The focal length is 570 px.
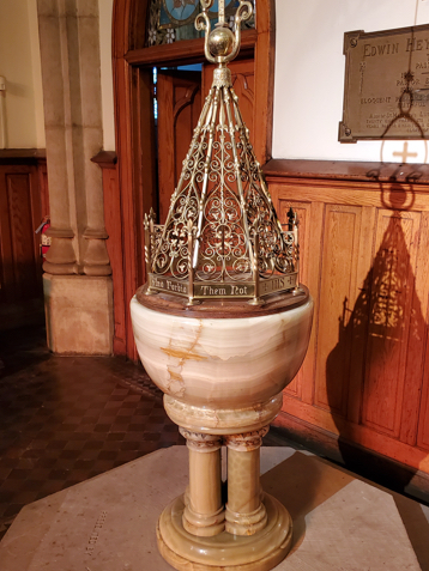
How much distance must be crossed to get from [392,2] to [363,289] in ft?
4.35

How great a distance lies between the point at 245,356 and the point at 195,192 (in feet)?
1.82

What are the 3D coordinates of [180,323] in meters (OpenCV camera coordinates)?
(-0.10, 0.11, 1.65)

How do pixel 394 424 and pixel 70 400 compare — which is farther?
pixel 70 400

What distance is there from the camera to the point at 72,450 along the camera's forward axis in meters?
3.21

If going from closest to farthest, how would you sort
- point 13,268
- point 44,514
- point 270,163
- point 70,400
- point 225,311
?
point 225,311
point 44,514
point 270,163
point 70,400
point 13,268

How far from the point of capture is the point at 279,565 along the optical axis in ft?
6.37

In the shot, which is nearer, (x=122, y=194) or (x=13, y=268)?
(x=122, y=194)

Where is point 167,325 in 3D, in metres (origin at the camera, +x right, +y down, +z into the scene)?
(-0.14, 0.12, 1.68)

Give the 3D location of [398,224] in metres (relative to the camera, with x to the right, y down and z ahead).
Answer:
(0.87, -0.29, 2.70)

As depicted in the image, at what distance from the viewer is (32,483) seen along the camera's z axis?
9.48ft

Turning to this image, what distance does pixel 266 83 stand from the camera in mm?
3190

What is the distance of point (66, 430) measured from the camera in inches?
136

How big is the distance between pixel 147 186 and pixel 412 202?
90.3 inches

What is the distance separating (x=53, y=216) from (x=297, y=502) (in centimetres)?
327

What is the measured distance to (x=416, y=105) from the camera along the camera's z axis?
259cm

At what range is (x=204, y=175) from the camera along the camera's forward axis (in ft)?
5.95

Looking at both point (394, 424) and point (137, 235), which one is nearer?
point (394, 424)

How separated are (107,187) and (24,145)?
1.41m

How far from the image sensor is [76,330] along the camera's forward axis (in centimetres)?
480

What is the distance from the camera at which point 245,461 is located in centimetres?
196

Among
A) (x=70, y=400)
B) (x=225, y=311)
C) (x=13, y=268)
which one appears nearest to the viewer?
(x=225, y=311)

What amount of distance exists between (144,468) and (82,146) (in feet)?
9.58
